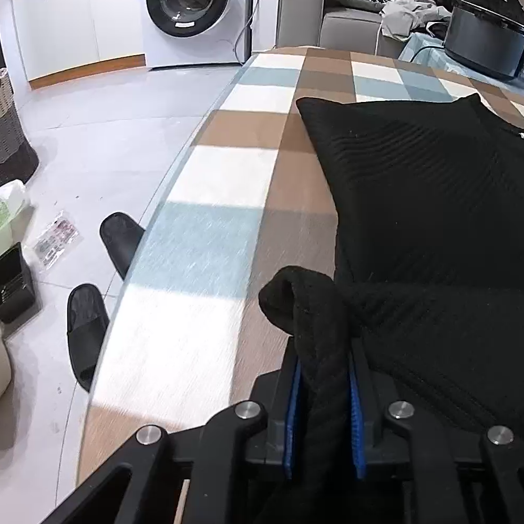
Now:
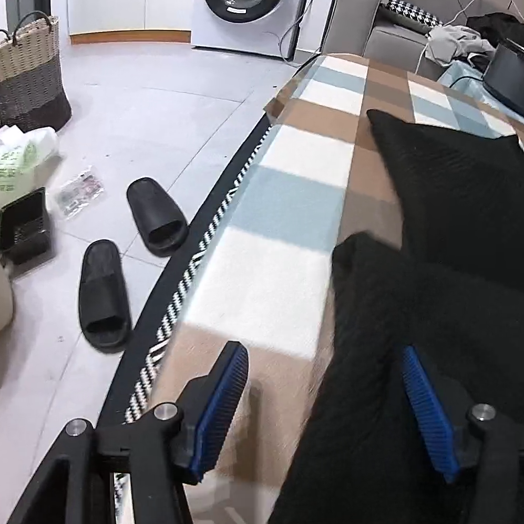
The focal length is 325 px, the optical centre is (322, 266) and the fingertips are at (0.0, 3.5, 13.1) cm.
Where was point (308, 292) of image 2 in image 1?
[217, 348]
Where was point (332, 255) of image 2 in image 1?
[245, 298]
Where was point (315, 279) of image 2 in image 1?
[224, 332]
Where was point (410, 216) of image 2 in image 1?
[345, 214]
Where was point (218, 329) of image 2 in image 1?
[123, 407]
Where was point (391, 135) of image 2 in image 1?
[322, 123]
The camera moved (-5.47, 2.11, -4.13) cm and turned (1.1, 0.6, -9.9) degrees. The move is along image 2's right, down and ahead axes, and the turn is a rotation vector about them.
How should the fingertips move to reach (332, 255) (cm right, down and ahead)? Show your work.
Match in image 1: (245, 298)
Lens distortion: small
Without the rotation = (245, 298) rotated by (-1.1, -0.6, 9.9) degrees = (236, 290)
Parallax in x = 236 - 332 = -96 px
Pixels from centre = 236 - 322 = -86 px
Depth = (focal length * move right - pixels from centre * move ahead) / parallax = (325 * (-5.47) - (-86) * (-4.13)) / (-96) = (-1777.75 - 355.18) / (-96) = -2132.93 / (-96) = 22.2 cm
Right of the camera = (x - centre x) * depth / focal length = (332 - 322) * 22.2 / 325 = 0.7 cm
Down from the camera = (y - centre y) * depth / focal length = (255 - 266) * 22.2 / 325 = -0.8 cm
From the fingertips = (right, down, depth) - fingertips = (0.7, -0.8, 22.2) - (0.0, 3.5, 13.1) = (0.7, -4.3, 9.1) cm
Between the fingers? no
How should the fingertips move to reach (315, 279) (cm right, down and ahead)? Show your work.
Match in image 1: (224, 332)
Lens distortion: small
Without the rotation = (224, 332) rotated by (-1.1, -0.6, 9.9) degrees = (209, 320)
Parallax in x = 209 - 315 = -106 px
Pixels from centre = 209 - 322 = -113 px
Depth = (focal length * move right - pixels from centre * move ahead) / parallax = (325 * (-5.47) - (-113) * (-4.13)) / (-106) = (-1777.75 - 466.69) / (-106) = -2244.44 / (-106) = 21.2 cm
Right of the camera = (x - centre x) * depth / focal length = (315 - 322) * 21.2 / 325 = -0.5 cm
Down from the camera = (y - centre y) * depth / focal length = (279 - 266) * 21.2 / 325 = 0.8 cm
From the fingertips = (right, down, depth) - fingertips = (-0.5, 0.8, 21.2) - (0.0, 3.5, 13.1) = (-0.5, -2.7, 8.1) cm
Between the fingers? no
